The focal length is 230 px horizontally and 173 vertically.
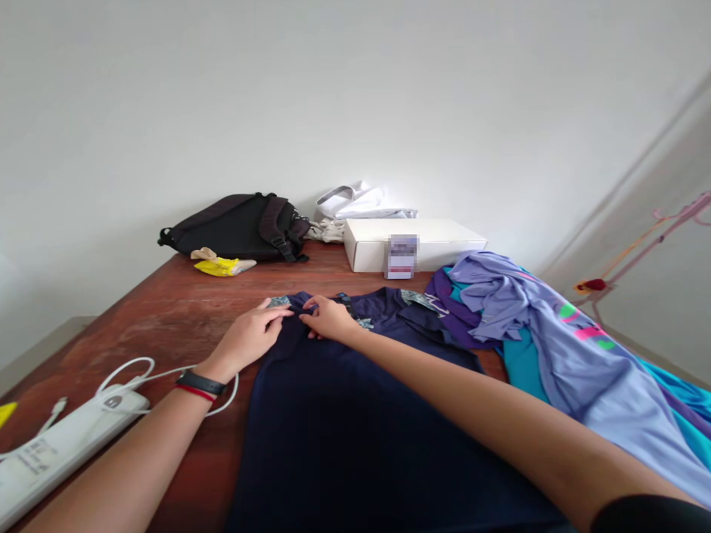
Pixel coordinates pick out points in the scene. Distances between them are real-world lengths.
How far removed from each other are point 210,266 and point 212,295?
0.409 feet

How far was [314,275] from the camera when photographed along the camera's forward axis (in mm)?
621

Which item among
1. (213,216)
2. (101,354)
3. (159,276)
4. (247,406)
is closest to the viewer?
(247,406)

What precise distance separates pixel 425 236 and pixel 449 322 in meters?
0.29

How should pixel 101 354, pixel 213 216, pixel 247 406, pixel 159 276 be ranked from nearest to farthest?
pixel 247 406, pixel 101 354, pixel 159 276, pixel 213 216

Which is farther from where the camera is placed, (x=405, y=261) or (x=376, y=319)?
(x=405, y=261)

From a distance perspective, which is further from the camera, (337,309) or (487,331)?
(487,331)

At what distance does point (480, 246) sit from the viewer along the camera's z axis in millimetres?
646

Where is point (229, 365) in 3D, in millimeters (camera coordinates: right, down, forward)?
(-169, 176, 298)

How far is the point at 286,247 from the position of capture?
61.4 cm

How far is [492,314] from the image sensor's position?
477 millimetres

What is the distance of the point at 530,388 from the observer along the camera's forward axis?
364 millimetres

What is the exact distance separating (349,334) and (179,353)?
0.998ft

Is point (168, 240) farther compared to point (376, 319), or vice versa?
point (168, 240)

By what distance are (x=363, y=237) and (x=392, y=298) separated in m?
0.21

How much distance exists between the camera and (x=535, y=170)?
1206 millimetres

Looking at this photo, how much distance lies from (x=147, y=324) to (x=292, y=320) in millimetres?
298

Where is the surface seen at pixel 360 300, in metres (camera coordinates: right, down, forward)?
(0.010, 0.103, 0.533)

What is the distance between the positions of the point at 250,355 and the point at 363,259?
397mm

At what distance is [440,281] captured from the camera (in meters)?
0.60

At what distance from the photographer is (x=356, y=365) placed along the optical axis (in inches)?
14.56

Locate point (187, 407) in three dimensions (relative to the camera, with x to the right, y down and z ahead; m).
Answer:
(-0.194, 0.215, 0.250)

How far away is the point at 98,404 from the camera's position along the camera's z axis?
262mm
